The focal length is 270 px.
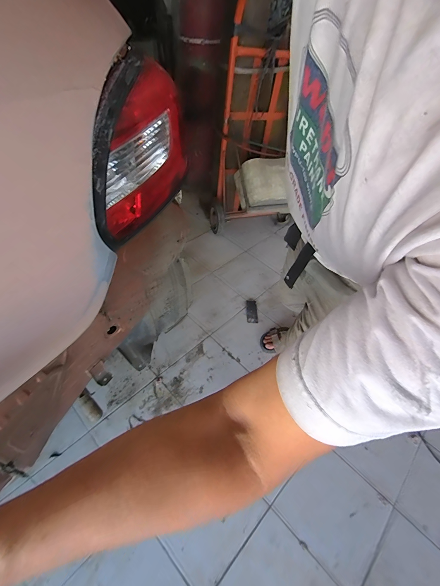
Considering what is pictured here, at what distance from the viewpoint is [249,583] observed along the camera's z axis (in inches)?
30.26

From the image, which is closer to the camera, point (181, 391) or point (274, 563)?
point (274, 563)

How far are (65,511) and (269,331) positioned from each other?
3.703 ft

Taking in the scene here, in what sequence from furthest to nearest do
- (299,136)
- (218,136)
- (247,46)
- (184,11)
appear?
(218,136) > (184,11) > (247,46) > (299,136)

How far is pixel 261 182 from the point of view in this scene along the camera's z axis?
1363 mm

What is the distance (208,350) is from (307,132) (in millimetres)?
1026

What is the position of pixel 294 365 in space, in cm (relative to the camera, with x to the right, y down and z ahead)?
(5.3, 5.1, 19.1)

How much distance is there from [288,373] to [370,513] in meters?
1.076

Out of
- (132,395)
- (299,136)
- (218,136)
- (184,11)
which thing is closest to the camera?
(299,136)

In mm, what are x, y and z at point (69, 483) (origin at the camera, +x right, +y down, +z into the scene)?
(-117, 148, 210)

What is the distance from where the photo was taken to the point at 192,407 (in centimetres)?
25.5

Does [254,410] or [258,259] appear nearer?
[254,410]

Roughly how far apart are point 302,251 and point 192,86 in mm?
1536

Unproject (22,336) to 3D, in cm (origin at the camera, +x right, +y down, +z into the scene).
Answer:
(-22.6, 5.0, 30.9)

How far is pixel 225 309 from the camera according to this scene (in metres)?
1.387

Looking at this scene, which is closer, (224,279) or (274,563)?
(274,563)

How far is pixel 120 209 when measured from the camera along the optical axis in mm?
468

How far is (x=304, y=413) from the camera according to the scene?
0.181 meters

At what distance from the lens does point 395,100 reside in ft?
0.519

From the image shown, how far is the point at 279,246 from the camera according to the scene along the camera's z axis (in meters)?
1.712

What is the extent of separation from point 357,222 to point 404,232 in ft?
0.181

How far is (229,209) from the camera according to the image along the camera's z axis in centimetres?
185.1

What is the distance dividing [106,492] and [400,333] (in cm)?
22.6
